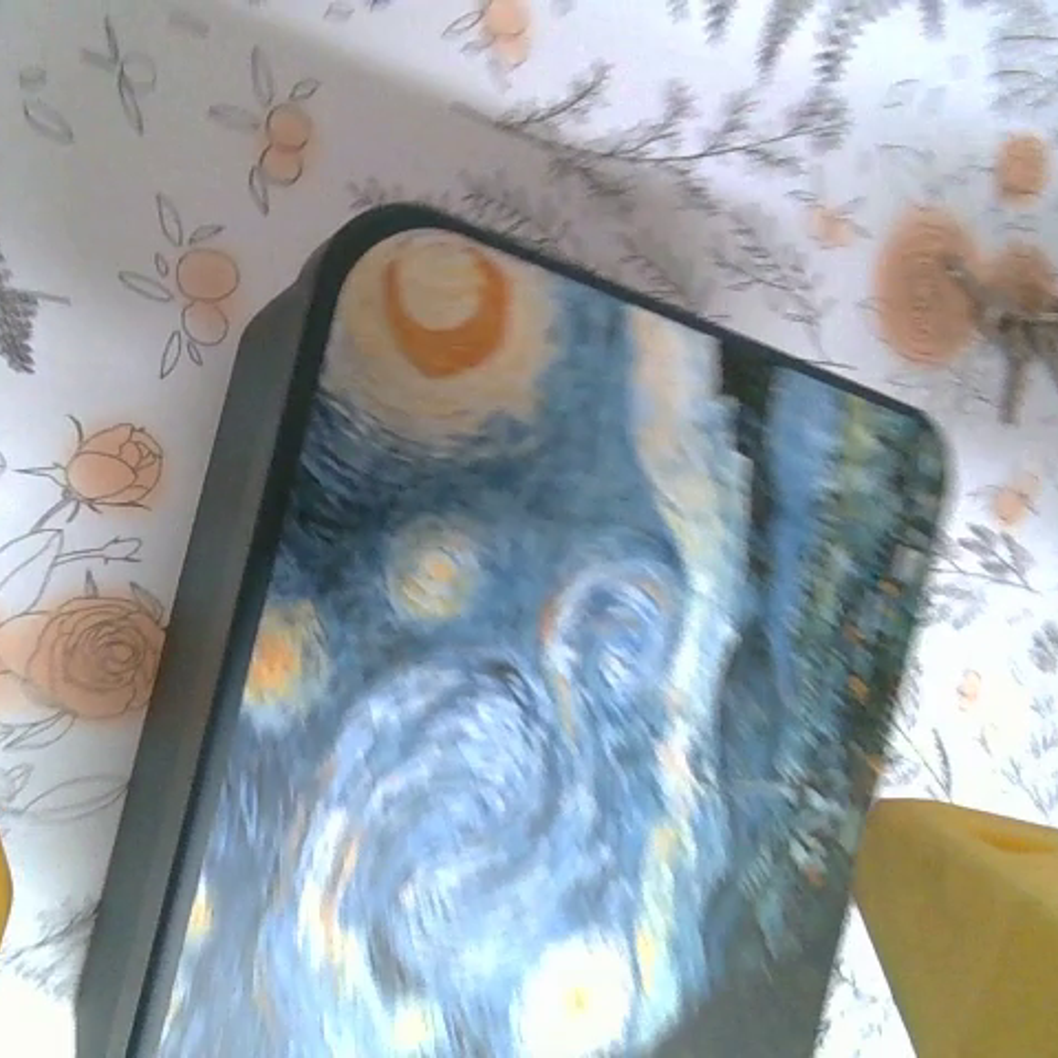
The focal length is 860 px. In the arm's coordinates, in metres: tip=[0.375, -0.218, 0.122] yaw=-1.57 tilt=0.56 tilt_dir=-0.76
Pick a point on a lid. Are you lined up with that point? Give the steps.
Lid: at (541, 728)
Going straight down, the gripper lands at: (347, 764)
Gap right in the picture ≈ 0.031 m
Gap up in the picture ≈ 0.001 m
Picture right, in the arm's axes = (cos(yaw), sin(yaw)) = (cos(-1.57), sin(-1.57)) = (0.001, -1.000)
Picture up, in the arm's axes = (-sin(yaw), cos(yaw)) = (1.000, 0.001)
Move = gap right × picture right + gap up × picture up = 0.031 × (0.001, -1.000) + 0.001 × (1.000, 0.001) = (0.001, -0.031) m
Goal = tip + move = (0.375, -0.218) + (0.001, -0.031) = (0.376, -0.249) m
Distance to move = √(0.001² + (-0.031)²) = 0.031 m
Lined up (within 0.02 m)? 0.031 ≥ 0.02, so no
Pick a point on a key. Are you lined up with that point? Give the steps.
Key: at (1008, 331)
Going straight down, the gripper lands at: (347, 764)
Gap right in the picture ≈ 0.247 m
Gap up in the picture ≈ 0.084 m
Picture right, in the arm's axes = (cos(yaw), sin(yaw)) = (cos(-1.57), sin(-1.57)) = (0.001, -1.000)
Picture up, in the arm's axes = (-sin(yaw), cos(yaw)) = (1.000, 0.001)
Move = gap right × picture right + gap up × picture up = 0.247 × (0.001, -1.000) + 0.084 × (1.000, 0.001) = (0.084, -0.247) m
Goal = tip + move = (0.375, -0.218) + (0.084, -0.247) = (0.459, -0.465) m
Distance to move = √(0.084² + (-0.247)²) = 0.261 m
Lined up (within 0.02 m)? 0.261 ≥ 0.02, so no
